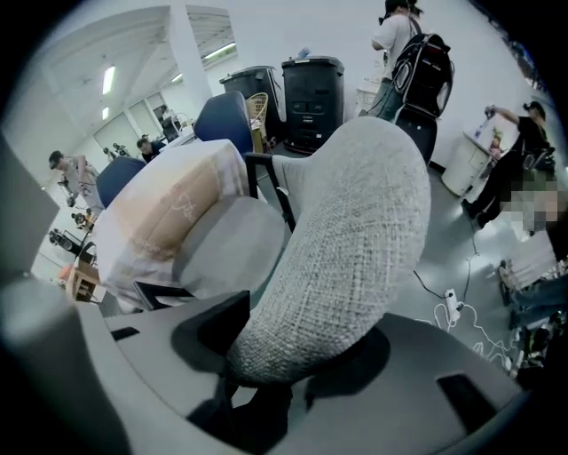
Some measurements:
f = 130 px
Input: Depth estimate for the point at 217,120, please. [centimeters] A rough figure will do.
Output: 65 centimeters
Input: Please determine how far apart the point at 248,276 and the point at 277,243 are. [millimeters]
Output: 137 millimeters
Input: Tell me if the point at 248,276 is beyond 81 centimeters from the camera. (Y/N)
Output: N
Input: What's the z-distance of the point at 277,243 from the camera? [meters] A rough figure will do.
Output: 0.43 meters
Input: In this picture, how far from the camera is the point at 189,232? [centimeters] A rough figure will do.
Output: 43 centimeters
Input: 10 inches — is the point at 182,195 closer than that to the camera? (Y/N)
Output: N
